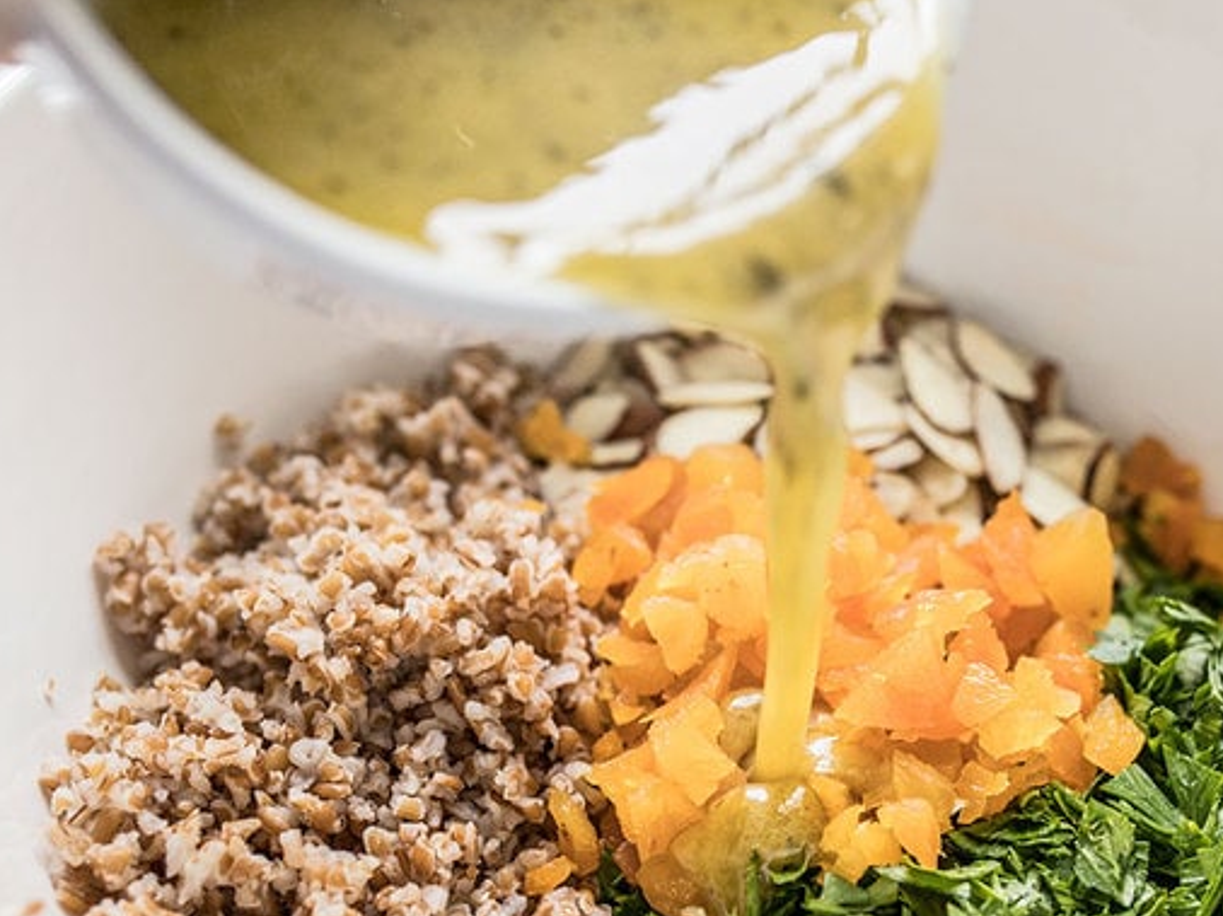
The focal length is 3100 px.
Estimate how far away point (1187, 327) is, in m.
0.461
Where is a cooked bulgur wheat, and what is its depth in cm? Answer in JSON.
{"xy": [354, 789], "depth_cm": 38.3}
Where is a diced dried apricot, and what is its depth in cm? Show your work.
Position in the image: (1076, 566)
Edges: (1071, 513), (1084, 624)
Size in the image = sqrt((1084 - 1071)^2 + (624 - 513)^2) = 112 px
Physical size: about 1.5 cm
Distance = focal length * physical size / size in the image = 3100 * 1.5 / 112 = 41.5 cm
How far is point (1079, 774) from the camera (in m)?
0.402
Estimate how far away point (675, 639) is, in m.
0.401
